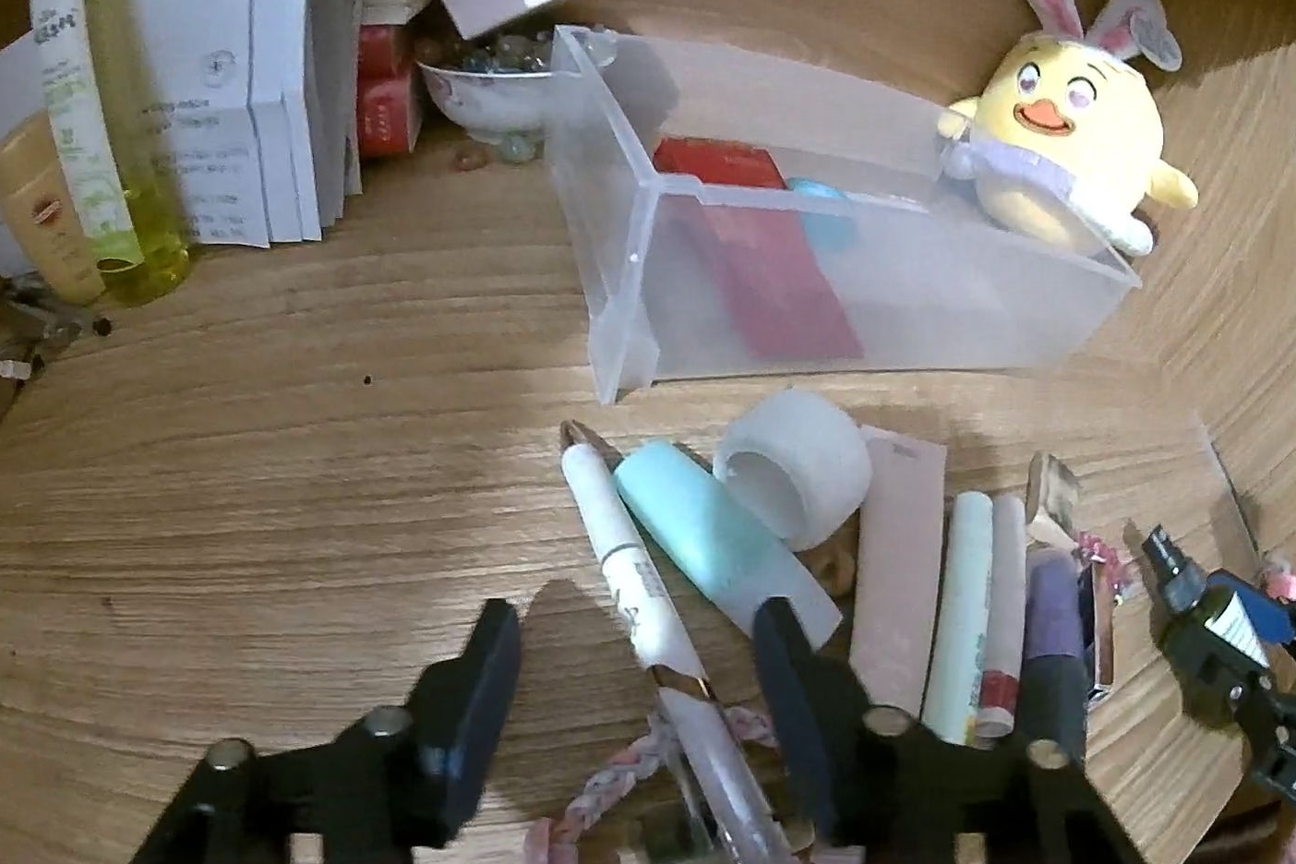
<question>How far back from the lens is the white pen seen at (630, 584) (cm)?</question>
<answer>around 12.1 cm</answer>
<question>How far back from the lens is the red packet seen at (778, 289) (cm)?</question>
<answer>around 15.5 cm</answer>
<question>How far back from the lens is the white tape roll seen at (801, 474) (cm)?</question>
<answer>around 13.1 cm</answer>
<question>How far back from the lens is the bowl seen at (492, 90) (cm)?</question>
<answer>around 21.8 cm</answer>
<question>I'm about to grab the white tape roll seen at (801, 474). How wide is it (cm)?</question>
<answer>around 3.9 cm</answer>
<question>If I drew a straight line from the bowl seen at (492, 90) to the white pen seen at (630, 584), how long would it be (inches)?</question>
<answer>around 9.2 in</answer>
